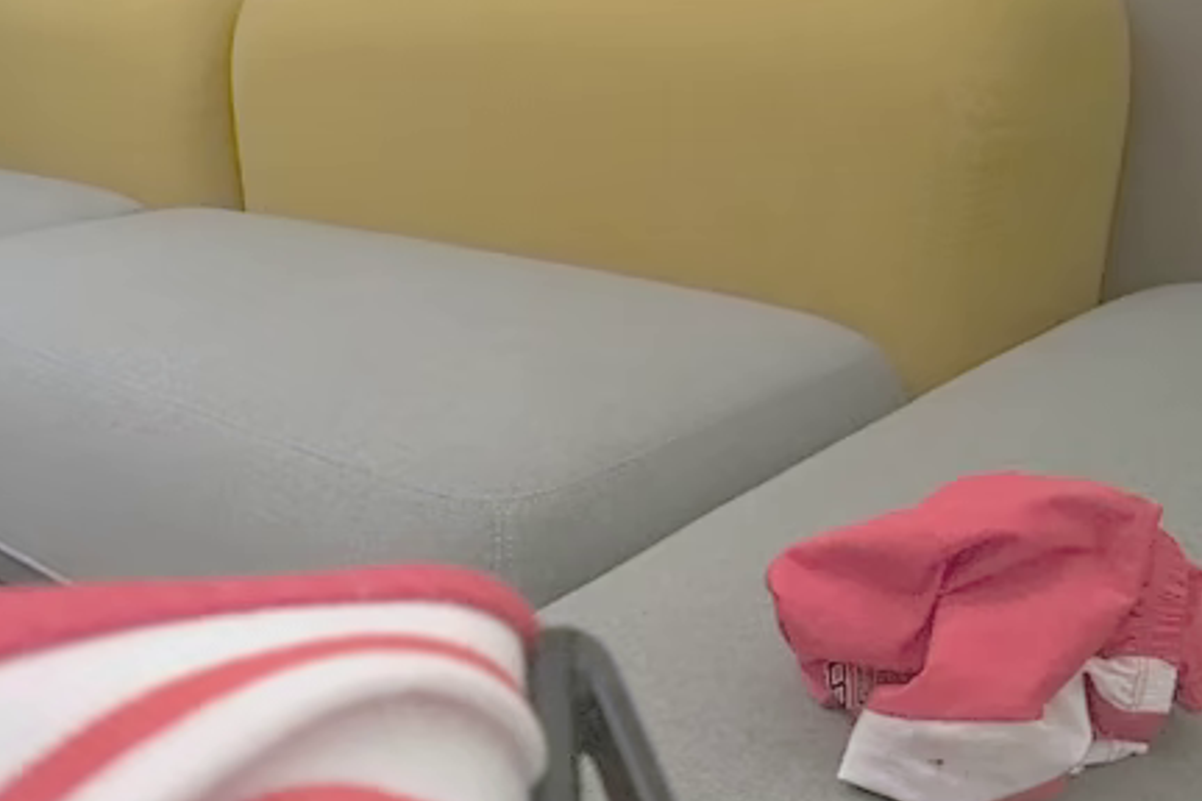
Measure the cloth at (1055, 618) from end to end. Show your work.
Physical span: about 14.8 cm
Endpoints: (836, 706), (1196, 563)
Span in pixels = sqrt((1196 - 836)^2 + (706 - 563)^2) = 387 px
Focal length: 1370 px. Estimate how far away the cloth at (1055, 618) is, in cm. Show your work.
Depth = focal length * physical span / span in pixels = 1370 * 14.8 / 387 = 52.4 cm
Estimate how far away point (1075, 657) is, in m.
0.50
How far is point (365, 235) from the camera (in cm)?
156.5
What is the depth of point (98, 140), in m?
2.15
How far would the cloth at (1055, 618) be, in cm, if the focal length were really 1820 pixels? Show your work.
Depth = focal length * physical span / span in pixels = 1820 * 14.8 / 387 = 69.6 cm
